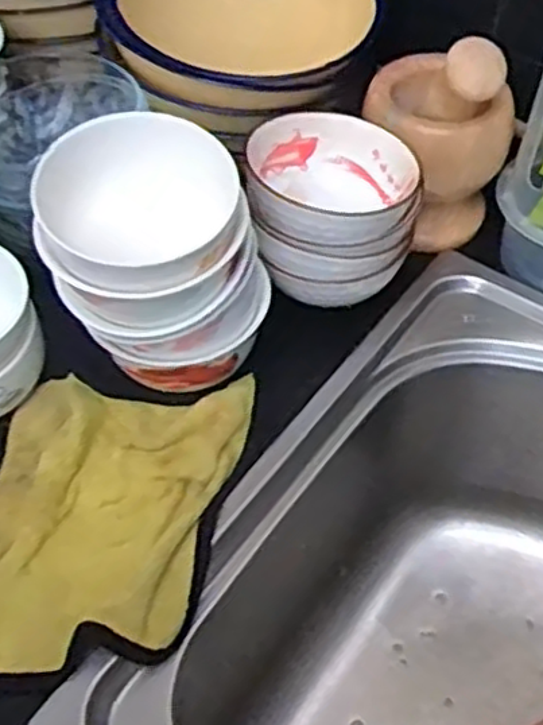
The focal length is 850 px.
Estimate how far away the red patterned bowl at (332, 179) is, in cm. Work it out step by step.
Edges: (247, 179), (421, 179)
Actual size ≈ 11.2 cm
Apparent size = 421 − 247 = 174 px
Depth = focal length × actual size ÷ apparent size = 850 × 11.2 ÷ 174 = 54.7 cm
